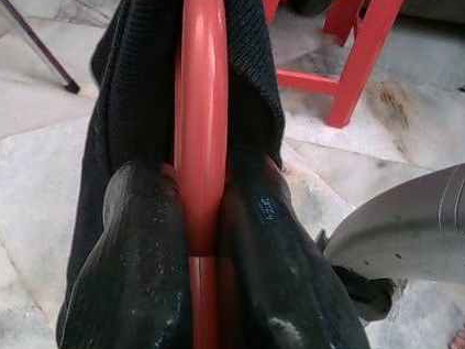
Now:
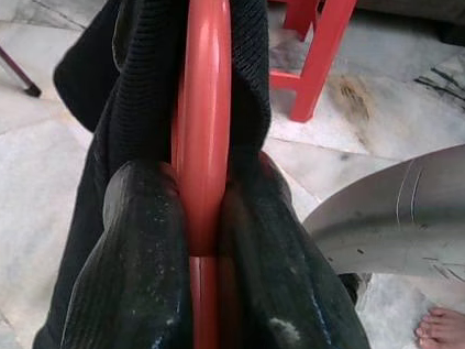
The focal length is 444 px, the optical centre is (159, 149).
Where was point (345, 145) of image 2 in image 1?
[382, 153]
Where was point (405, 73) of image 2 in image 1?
[449, 81]
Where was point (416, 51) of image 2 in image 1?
[462, 59]
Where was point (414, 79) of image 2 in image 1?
[459, 88]
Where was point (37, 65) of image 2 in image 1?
[77, 62]
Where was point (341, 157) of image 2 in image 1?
[377, 165]
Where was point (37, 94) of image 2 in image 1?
[76, 90]
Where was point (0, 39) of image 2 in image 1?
[43, 36]
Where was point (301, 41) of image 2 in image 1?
[341, 46]
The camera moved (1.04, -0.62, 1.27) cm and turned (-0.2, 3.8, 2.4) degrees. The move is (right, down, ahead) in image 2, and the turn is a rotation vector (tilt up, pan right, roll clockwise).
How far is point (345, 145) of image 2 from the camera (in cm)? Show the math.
In image 1: (382, 153)
Lens distortion: small
With the camera's turn undone = (382, 153) rotated by (0.2, -3.8, -2.4) degrees = (346, 143)
Parallax in y = 143 - 145 = -2 px, too small to triangulate
Depth: about 102.3 cm
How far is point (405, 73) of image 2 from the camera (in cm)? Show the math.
In image 1: (449, 81)
Lens distortion: small
With the camera's turn undone = (449, 81) rotated by (0.2, -3.8, -2.4) degrees = (406, 71)
Parallax in y = 71 - 73 = -2 px, too small to triangulate
Depth: about 118.4 cm
